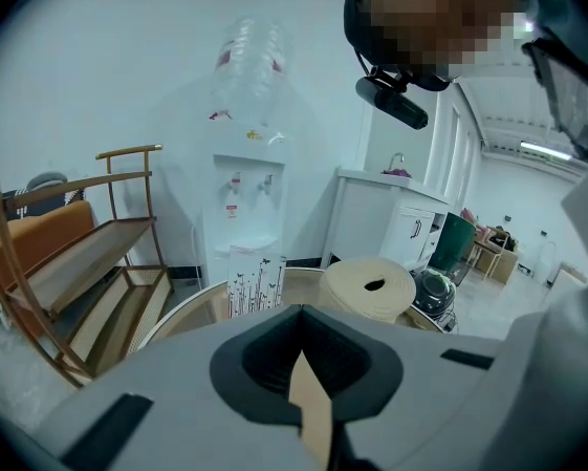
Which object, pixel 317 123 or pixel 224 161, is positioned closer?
pixel 224 161

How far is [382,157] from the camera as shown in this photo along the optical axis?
1.206 metres

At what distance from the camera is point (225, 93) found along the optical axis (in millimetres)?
378

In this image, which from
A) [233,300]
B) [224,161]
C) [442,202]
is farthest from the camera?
[442,202]

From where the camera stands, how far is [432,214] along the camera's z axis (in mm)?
889

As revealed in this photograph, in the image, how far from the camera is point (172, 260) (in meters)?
0.864

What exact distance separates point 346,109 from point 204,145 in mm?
978

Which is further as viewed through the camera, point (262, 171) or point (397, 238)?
point (397, 238)

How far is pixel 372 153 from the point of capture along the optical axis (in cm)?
114.4

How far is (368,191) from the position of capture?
2.676 ft

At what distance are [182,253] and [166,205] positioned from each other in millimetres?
314

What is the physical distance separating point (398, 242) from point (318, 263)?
2.091 ft

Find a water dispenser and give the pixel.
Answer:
[245, 208]

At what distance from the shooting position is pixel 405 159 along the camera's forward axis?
53.02 inches

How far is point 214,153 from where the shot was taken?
374 mm

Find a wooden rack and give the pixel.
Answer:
(66, 261)

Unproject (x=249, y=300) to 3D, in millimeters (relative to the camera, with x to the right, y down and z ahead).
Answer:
(-69, 103, 238)

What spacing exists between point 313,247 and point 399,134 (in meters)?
1.381

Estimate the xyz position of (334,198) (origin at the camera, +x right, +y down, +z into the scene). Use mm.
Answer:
(291, -261, 1082)
